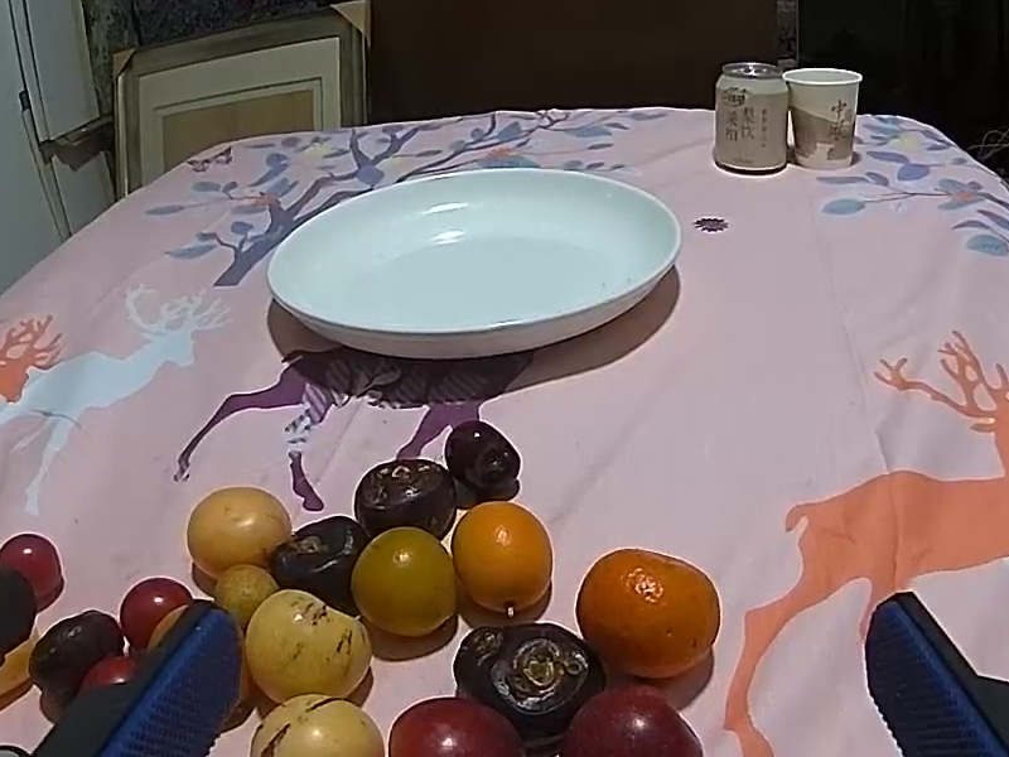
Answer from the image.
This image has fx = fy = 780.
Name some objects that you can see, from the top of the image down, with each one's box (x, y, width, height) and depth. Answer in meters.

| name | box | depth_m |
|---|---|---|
| metal can | [714, 62, 74, 111] | 0.614 |
| paper cup | [783, 68, 78, 101] | 0.616 |
| white oval plate | [267, 169, 413, 189] | 0.511 |
| red cherry tomato | [119, 577, 74, 73] | 0.244 |
| pale yellow fruit | [245, 590, 127, 113] | 0.223 |

